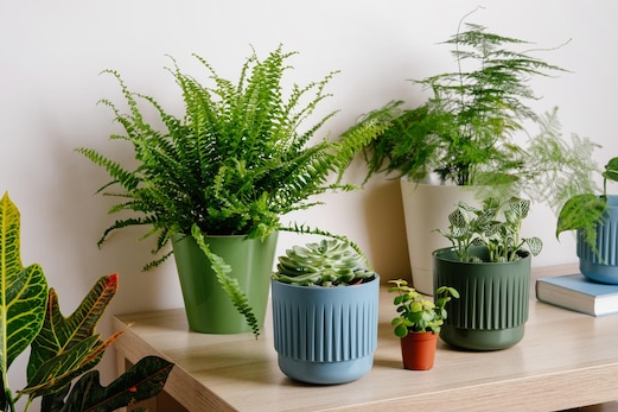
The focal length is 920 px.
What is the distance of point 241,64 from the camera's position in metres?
1.44

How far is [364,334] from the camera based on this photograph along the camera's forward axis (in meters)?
1.05

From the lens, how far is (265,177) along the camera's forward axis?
4.08 feet

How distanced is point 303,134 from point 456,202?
26 centimetres

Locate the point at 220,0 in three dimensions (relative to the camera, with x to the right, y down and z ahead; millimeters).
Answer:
(-137, -317, 1412)

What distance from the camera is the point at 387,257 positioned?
159 centimetres

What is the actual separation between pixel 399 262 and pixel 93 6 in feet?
2.20

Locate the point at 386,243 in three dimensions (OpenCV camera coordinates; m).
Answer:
(0.13, 0.07, 1.59)

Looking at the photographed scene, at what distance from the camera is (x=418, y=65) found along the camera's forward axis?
1.57m

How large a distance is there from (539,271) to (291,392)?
78 centimetres

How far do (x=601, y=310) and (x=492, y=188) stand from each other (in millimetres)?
244

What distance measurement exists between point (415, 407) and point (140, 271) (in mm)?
557

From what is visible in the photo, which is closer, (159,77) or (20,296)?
(20,296)

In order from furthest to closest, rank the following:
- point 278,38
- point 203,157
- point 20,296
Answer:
point 278,38 → point 203,157 → point 20,296

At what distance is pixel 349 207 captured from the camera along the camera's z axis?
155 cm

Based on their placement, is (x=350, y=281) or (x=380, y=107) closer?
(x=350, y=281)

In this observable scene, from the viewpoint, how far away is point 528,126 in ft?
5.44

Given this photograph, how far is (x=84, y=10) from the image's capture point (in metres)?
1.32

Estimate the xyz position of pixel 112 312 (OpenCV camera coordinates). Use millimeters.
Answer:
(-299, 162, 1395)

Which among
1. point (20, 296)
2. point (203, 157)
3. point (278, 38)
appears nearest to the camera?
point (20, 296)

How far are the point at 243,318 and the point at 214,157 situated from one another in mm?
224

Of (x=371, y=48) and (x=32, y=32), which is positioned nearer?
(x=32, y=32)

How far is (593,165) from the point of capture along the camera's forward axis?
1424 mm
